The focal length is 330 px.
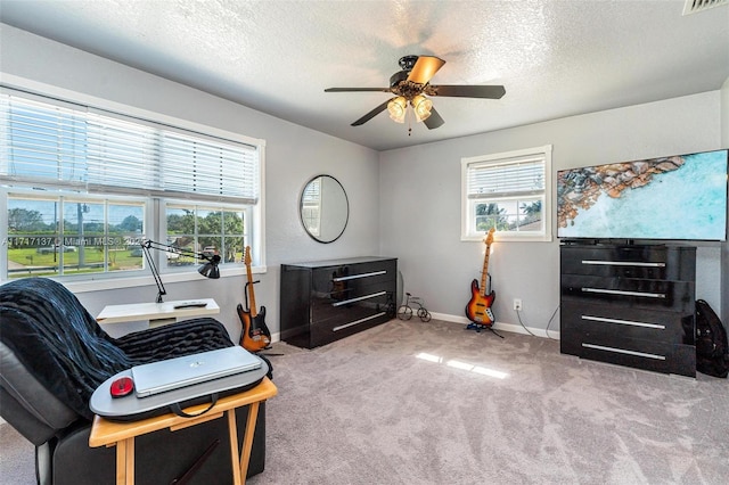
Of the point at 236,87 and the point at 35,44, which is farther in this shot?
the point at 236,87

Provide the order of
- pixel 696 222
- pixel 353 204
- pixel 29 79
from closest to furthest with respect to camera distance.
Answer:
pixel 29 79 → pixel 696 222 → pixel 353 204

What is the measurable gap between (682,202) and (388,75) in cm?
262

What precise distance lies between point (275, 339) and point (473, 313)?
2.30 m

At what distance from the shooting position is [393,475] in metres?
1.59

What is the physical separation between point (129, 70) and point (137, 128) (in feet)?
1.38

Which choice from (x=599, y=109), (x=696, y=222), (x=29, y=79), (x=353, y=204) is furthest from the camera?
(x=353, y=204)

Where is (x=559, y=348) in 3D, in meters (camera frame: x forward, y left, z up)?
(3.24, -1.92, -1.05)

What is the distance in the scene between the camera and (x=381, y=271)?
4.19 metres

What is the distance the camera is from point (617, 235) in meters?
2.98

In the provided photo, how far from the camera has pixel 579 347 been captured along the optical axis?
303 cm

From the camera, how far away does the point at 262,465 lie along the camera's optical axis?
5.21ft

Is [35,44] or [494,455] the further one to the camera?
[35,44]

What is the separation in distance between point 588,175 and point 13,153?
14.6 feet

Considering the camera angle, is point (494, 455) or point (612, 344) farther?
point (612, 344)

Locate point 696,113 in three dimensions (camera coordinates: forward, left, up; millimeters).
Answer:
(2979, -2999, 1168)

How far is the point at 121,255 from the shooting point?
257 centimetres

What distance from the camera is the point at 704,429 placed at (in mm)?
1936

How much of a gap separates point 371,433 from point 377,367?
97 cm

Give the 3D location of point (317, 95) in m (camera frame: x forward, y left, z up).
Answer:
(2.98, 0.43, 1.33)

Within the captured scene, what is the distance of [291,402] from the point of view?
226cm

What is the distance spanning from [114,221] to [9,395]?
1.87 meters

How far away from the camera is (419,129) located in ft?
12.9
